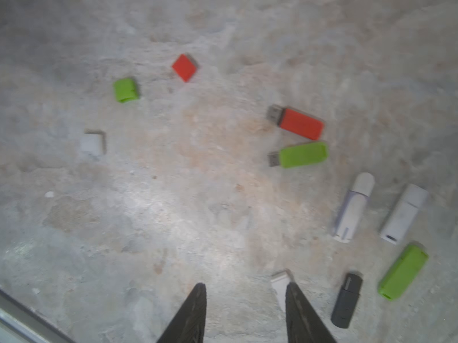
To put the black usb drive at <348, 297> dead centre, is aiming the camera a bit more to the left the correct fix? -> no
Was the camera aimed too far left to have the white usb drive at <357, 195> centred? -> yes
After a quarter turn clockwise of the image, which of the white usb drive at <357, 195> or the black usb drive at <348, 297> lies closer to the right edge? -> the white usb drive
